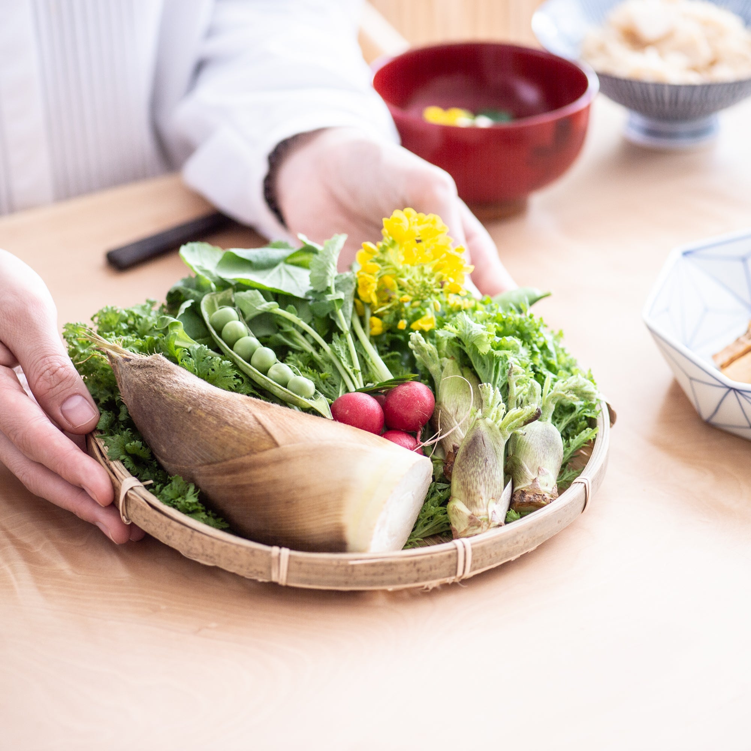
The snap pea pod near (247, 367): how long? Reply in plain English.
End to end, the snap pea pod near (247, 367) spans about 8.4 centimetres.
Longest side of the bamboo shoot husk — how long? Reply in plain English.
The longest side of the bamboo shoot husk is approximately 15.6 centimetres.
